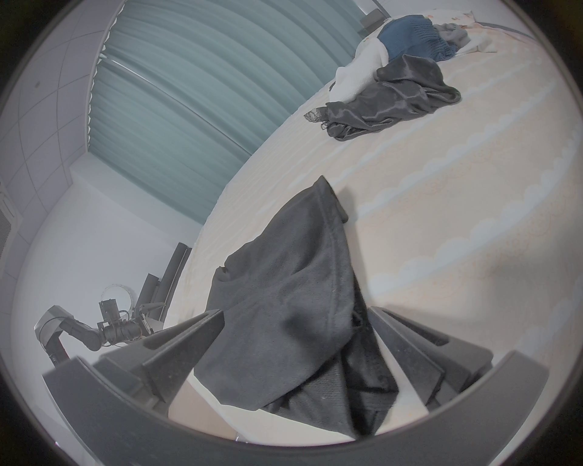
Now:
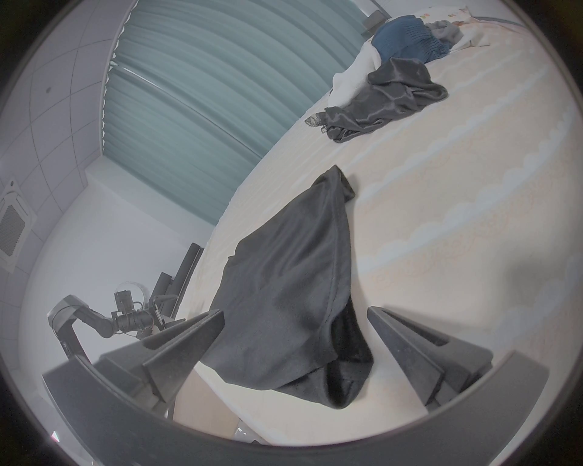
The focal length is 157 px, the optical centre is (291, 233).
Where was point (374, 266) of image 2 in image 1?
[397, 286]
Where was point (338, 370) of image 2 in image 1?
[361, 401]
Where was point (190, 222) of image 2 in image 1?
[177, 221]
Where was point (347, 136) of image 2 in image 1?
[350, 135]
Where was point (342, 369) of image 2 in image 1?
[366, 400]
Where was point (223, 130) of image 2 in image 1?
[213, 126]
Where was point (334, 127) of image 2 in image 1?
[336, 124]
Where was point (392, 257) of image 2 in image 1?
[417, 276]
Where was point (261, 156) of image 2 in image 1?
[252, 152]
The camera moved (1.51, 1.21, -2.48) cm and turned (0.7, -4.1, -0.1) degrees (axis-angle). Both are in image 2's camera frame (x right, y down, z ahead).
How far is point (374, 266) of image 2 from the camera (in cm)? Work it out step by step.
Same point in image 1: (397, 286)
Lens distortion: too large to triangulate
Depth ≈ 11.2 cm
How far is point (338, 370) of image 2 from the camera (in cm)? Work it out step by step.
Same point in image 1: (361, 401)
Lens distortion: too large to triangulate
Depth ≈ 8.1 cm
